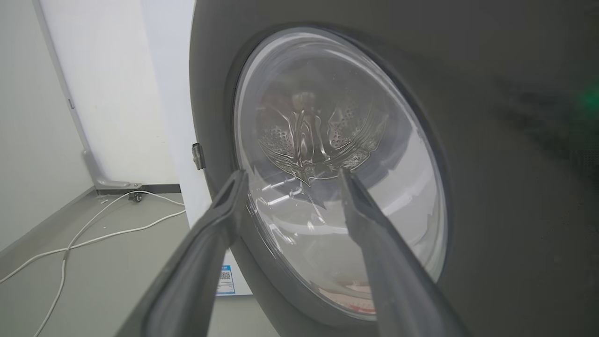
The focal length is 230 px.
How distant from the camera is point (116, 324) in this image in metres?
0.554

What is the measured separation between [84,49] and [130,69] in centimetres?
17.9

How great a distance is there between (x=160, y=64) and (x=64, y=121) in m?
0.906

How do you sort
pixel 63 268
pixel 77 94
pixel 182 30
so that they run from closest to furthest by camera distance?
pixel 182 30, pixel 63 268, pixel 77 94

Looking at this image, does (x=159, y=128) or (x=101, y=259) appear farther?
(x=159, y=128)

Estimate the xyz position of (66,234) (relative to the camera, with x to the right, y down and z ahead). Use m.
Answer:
(-0.920, 0.295, 0.859)

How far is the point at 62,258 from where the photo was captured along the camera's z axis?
75.6 centimetres

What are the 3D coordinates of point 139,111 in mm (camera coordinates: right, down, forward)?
(-673, -204, 953)

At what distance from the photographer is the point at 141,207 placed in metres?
1.023

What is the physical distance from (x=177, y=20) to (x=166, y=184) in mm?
941

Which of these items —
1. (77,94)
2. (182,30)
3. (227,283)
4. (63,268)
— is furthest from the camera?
(77,94)

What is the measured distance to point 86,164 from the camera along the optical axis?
3.323 feet

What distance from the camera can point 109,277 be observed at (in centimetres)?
69.7

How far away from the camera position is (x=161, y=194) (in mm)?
1119

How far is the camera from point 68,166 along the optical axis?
0.926m

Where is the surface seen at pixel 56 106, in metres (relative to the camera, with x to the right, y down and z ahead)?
(-0.968, -0.211, 0.868)

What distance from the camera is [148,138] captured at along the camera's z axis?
100.5 centimetres

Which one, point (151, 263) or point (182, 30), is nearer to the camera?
point (182, 30)

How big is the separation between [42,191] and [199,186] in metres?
0.856

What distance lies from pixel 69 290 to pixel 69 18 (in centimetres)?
93.9

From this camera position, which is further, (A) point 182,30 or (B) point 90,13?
(B) point 90,13

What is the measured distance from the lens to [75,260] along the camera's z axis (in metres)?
0.748

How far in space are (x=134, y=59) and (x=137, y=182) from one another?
56.4cm
